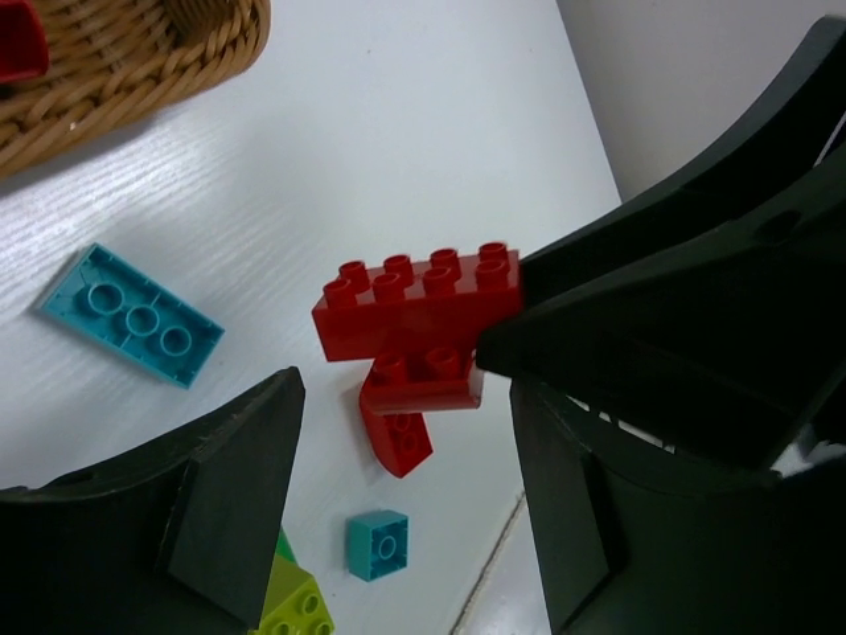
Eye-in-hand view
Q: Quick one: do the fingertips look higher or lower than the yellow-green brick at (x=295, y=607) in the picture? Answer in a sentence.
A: The fingertips are higher in the picture.
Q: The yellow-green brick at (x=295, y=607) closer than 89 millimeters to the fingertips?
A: No
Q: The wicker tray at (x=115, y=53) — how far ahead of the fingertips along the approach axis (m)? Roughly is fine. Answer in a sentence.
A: Counting only the direction the gripper points, the wicker tray at (x=115, y=53) is ahead of the jaw tips by 0.14 meters.
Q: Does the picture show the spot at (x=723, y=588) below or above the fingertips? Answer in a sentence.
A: In the picture, the spot at (x=723, y=588) is below the fingertips.
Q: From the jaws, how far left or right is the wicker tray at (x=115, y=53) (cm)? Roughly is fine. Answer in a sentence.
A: Centering the tool tip on the wicker tray at (x=115, y=53) calls for a sideways translation of 12 centimeters left.
